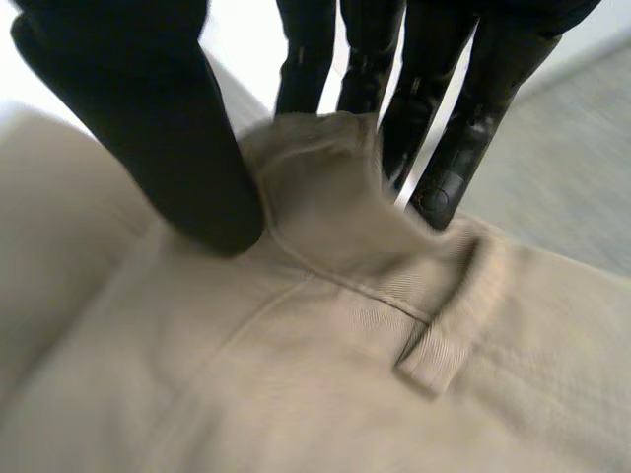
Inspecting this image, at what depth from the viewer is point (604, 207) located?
2.017ft

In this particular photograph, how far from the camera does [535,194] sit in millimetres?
695

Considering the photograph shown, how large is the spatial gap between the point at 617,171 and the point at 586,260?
16.2cm

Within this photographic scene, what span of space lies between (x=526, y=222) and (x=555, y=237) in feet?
0.18

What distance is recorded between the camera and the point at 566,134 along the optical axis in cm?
70.9

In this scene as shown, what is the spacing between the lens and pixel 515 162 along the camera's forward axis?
0.75 metres

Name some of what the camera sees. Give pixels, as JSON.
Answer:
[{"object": "shorts", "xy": [346, 346]}]

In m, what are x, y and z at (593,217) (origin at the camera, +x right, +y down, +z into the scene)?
(0.453, -0.026, 0.620)

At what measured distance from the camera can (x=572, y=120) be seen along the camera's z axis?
0.71 metres

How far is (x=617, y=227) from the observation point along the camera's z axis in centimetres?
59.2

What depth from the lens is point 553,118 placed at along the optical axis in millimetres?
739

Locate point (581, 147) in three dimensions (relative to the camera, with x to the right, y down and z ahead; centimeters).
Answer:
(47.7, -15.3, 68.2)

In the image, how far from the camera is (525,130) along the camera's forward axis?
2.515 feet
